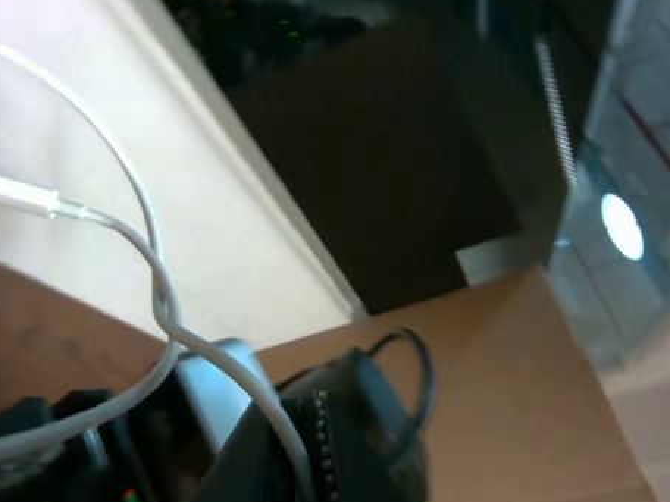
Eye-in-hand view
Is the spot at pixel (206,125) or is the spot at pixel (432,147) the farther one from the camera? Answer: the spot at pixel (432,147)
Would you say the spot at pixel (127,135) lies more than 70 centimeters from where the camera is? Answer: nope
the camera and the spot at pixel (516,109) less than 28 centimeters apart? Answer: nope
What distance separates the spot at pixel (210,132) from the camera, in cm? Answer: about 51.0 centimeters
